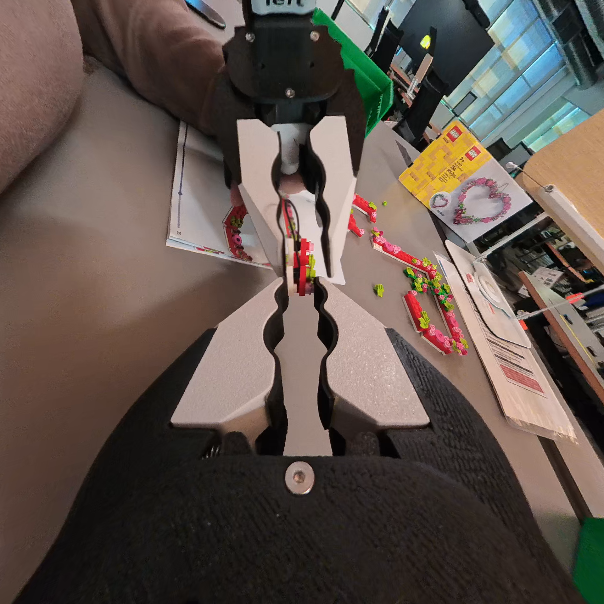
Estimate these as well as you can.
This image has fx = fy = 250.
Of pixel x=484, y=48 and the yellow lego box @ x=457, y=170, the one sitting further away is pixel x=484, y=48.
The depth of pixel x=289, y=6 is 5.9 inches.
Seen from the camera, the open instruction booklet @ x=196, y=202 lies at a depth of 8.3 inches.
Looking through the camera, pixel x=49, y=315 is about 4.9 inches away.
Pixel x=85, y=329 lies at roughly 5.1 inches from the camera.
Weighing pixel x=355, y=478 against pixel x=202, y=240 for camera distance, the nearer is pixel x=355, y=478.
